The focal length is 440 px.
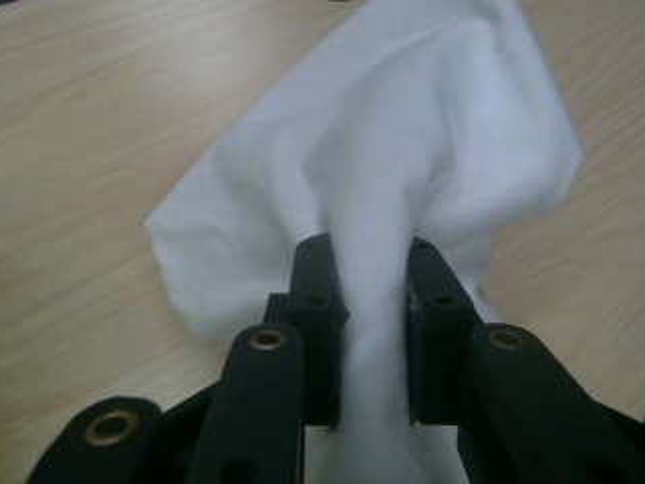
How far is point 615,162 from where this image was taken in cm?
25.3

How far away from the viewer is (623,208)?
9.33 inches

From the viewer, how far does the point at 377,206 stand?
9.7cm

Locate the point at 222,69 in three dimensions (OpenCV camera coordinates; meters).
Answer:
(-0.063, -0.108, 0.274)

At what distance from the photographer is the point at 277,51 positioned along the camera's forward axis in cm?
28.5

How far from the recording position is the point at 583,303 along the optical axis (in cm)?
20.8

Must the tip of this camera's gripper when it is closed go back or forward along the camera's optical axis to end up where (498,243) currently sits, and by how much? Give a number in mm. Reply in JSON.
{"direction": "forward", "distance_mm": 109}

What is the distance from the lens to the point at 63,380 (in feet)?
0.59

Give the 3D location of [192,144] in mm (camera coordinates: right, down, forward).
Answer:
(-72, -55, 244)

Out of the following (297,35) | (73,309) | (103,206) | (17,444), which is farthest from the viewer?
(297,35)

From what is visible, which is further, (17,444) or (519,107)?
(17,444)

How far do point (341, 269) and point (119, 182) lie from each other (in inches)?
7.04

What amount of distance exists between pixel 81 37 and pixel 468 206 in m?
0.28

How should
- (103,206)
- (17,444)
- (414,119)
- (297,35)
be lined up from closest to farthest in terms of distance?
(414,119) < (17,444) < (103,206) < (297,35)

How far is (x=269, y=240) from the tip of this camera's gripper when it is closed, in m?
0.04

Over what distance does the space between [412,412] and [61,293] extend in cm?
17.8

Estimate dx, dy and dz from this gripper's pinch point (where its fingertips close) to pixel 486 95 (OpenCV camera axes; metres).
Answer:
(0.039, -0.050, 0.014)

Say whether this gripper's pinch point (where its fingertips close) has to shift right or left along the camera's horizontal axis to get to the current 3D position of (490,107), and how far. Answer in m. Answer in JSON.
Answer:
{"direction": "right", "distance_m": 0.039}

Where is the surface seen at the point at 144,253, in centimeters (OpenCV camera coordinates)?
(-8.6, 0.5, 20.9)

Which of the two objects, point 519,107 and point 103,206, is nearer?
point 519,107

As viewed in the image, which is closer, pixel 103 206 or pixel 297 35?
pixel 103 206

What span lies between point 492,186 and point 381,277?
0.05 m

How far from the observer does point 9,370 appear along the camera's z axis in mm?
180

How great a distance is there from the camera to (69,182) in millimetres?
227

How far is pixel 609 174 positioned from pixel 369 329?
231mm

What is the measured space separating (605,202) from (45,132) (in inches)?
12.30

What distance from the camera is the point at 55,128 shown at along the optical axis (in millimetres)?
244
